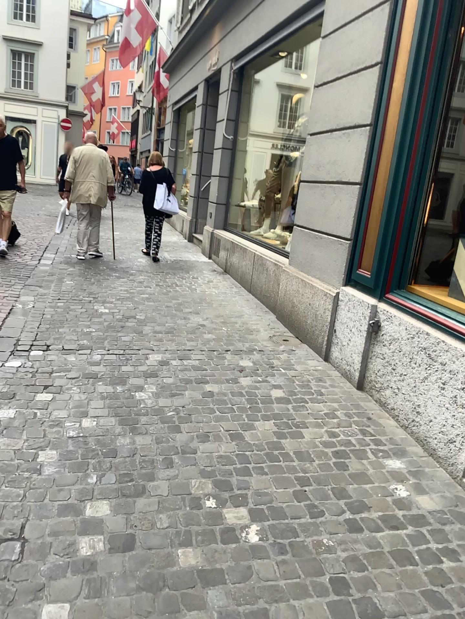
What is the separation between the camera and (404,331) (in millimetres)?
3062

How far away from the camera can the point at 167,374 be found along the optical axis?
3461 mm

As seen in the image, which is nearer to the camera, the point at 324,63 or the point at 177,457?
the point at 177,457

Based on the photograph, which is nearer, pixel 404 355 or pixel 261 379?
pixel 404 355

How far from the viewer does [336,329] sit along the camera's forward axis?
3.90 m

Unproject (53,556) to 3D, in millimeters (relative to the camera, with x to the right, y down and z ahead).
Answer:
(-619, 881, 1787)

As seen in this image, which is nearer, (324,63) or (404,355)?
(404,355)

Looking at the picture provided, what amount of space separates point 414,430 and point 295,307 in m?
2.00

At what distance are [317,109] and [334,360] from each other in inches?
86.8

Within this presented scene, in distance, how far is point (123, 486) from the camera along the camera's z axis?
7.25ft

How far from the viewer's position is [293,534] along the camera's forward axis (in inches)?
79.3

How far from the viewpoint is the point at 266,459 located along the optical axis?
2531 mm

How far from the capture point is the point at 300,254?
471 centimetres

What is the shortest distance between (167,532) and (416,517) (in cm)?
106

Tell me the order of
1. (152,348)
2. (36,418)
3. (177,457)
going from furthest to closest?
(152,348) > (36,418) > (177,457)

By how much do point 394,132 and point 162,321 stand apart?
2438 millimetres

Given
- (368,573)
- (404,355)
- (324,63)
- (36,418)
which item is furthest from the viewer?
(324,63)

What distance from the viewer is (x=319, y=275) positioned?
4.33m

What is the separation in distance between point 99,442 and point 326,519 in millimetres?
1143

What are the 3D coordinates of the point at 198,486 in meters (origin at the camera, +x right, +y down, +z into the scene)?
(-0.14, 0.81, 2.26)

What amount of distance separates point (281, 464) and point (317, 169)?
2.78 meters

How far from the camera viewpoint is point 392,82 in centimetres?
337

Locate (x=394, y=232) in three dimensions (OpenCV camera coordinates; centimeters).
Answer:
(107, -46, 338)
